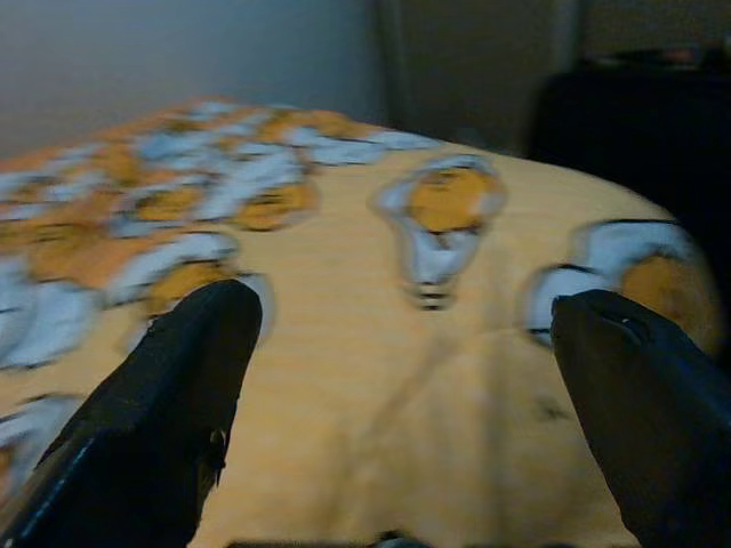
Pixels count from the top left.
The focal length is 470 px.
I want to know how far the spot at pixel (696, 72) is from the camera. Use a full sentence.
The spot at pixel (696, 72) lies at roughly 83.2 cm from the camera.
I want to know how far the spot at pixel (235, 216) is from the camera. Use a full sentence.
The spot at pixel (235, 216) lies at roughly 58.1 cm from the camera.
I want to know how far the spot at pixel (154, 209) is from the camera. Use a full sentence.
The spot at pixel (154, 209) lies at roughly 66.4 cm from the camera.
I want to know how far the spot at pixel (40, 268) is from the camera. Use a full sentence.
The spot at pixel (40, 268) lies at roughly 56.6 cm from the camera.
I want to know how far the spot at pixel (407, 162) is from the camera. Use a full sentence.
The spot at pixel (407, 162) lies at roughly 59.8 cm from the camera.
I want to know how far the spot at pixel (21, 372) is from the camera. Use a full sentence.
The spot at pixel (21, 372) lies at roughly 40.4 cm from the camera.
